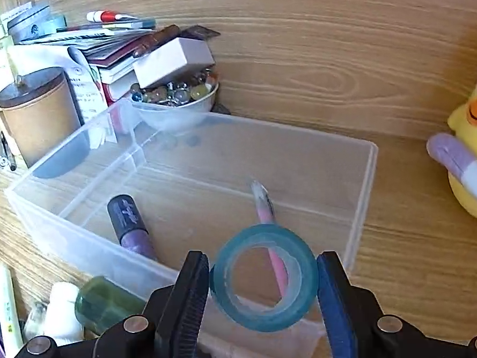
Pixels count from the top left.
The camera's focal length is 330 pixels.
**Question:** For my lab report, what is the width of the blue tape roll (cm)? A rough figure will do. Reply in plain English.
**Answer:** The span of the blue tape roll from edge to edge is 4 cm.

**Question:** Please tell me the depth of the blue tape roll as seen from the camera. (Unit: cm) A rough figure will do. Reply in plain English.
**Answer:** The blue tape roll lies at roughly 11 cm from the camera.

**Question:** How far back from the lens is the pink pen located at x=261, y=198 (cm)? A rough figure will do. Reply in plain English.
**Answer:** In camera coordinates, the pink pen located at x=261, y=198 has a depth of 29 cm.

